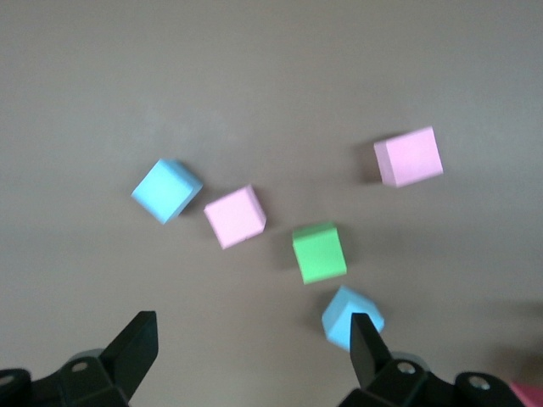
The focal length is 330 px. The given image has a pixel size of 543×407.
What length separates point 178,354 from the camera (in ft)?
1.772

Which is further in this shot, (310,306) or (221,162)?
(310,306)

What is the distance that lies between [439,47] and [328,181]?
9.50 inches

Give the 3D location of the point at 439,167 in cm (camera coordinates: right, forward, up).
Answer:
(21.5, 42.4, 5.1)

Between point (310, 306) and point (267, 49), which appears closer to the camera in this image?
point (267, 49)

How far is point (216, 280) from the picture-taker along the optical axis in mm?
518

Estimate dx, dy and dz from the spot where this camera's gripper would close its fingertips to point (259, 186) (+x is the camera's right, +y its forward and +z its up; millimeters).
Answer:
(-12, 329, 94)

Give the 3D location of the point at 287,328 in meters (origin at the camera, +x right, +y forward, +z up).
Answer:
(0.021, 0.528, -0.196)

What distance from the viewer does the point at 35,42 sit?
46.8cm

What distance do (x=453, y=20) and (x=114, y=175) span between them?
53.4cm

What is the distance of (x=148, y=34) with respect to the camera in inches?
18.21

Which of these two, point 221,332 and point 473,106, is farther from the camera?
point 221,332

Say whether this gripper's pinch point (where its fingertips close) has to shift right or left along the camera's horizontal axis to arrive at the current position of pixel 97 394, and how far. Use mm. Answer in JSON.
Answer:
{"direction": "left", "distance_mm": 35}

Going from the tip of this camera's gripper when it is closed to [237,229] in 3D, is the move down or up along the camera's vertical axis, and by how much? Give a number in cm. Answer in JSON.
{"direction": "up", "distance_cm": 3.2}

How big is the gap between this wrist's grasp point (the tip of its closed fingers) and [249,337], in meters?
0.398

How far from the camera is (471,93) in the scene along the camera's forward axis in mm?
464

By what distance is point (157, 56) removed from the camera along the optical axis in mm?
467

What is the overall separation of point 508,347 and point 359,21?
553 mm

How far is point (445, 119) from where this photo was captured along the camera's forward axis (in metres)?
0.471

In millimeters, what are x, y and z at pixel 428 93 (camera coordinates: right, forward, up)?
(219, 466, 162)

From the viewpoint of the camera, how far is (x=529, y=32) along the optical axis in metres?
0.450

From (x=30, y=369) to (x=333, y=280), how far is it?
52.8cm

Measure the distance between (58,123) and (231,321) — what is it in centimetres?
40.2

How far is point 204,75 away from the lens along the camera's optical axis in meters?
0.470

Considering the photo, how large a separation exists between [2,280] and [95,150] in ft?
0.876
